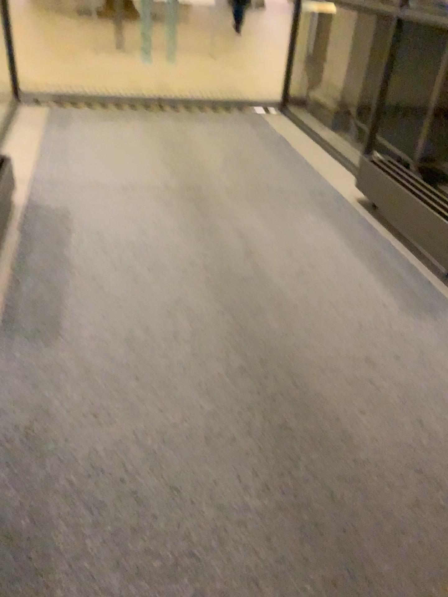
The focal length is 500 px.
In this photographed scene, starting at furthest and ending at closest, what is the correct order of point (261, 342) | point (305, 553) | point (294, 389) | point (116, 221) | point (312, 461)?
1. point (116, 221)
2. point (261, 342)
3. point (294, 389)
4. point (312, 461)
5. point (305, 553)

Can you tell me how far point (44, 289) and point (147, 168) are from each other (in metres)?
1.79

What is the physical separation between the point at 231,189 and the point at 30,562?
2799 millimetres

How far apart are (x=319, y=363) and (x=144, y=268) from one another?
1056mm

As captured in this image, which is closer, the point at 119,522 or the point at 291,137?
the point at 119,522

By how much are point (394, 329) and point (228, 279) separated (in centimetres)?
84

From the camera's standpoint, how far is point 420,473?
1626mm

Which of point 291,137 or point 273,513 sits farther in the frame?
point 291,137

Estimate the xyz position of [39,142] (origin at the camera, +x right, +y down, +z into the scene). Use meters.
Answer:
(-1.54, -1.26, 4.16)

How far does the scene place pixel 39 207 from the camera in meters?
3.09

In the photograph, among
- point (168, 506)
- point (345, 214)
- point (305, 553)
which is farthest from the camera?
point (345, 214)

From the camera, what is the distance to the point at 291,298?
8.00ft

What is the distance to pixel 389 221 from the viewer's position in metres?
3.15

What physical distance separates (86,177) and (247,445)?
2.59m

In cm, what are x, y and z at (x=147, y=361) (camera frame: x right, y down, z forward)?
(-30, 28, 198)

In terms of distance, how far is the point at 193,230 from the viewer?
2992 mm

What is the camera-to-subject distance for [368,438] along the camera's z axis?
1.73 m

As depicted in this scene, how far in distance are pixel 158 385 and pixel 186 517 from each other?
0.55m

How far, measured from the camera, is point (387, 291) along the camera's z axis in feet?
8.36

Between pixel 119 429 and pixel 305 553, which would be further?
pixel 119 429

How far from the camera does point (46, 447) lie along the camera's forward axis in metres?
1.60

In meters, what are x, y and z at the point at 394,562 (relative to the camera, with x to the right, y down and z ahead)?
(0.47, 0.74, 1.37)

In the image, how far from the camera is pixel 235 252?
2.81 meters
